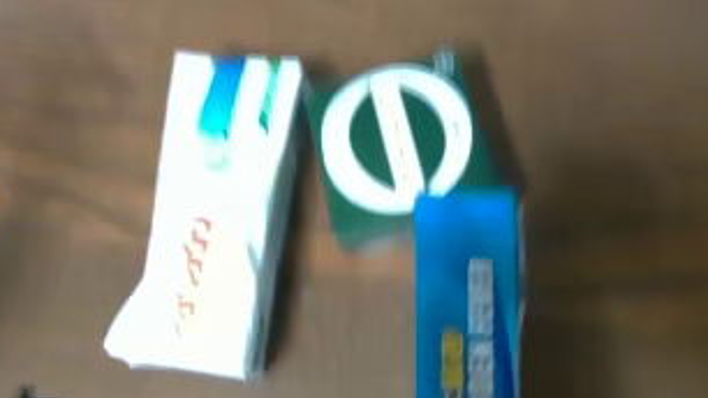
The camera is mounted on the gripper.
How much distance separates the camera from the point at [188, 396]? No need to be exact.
The point at [188, 396] sits about 0.29 meters away.

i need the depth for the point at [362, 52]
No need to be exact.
Close to 0.32 meters.

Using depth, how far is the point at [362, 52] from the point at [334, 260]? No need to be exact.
Around 0.09 meters.

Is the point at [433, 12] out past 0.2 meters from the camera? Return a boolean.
true

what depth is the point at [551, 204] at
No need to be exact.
About 0.28 meters.

